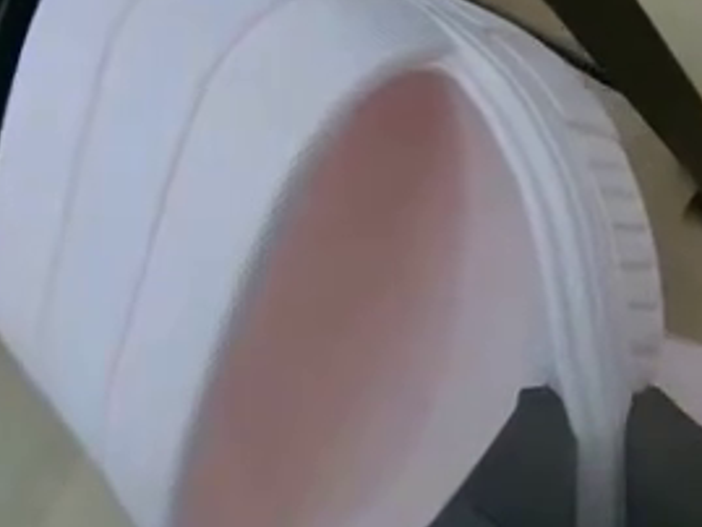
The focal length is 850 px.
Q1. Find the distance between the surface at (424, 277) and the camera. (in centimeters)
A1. That's 13.9cm.

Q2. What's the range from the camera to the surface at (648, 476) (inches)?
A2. About 3.1in from the camera.

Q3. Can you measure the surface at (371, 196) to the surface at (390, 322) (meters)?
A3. Around 0.022m, point to point.

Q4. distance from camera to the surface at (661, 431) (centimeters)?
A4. It's about 8.6cm away.

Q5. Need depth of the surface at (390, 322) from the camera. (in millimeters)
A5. It's 143mm away.

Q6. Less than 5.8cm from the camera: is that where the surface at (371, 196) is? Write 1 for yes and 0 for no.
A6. 0

